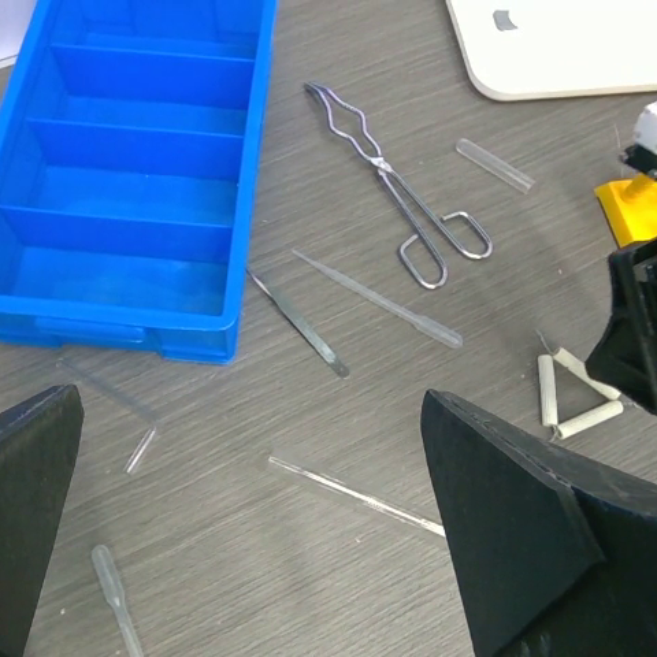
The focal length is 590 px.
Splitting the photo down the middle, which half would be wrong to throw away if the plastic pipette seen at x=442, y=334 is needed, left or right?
right
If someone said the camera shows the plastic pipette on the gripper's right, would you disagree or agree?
agree
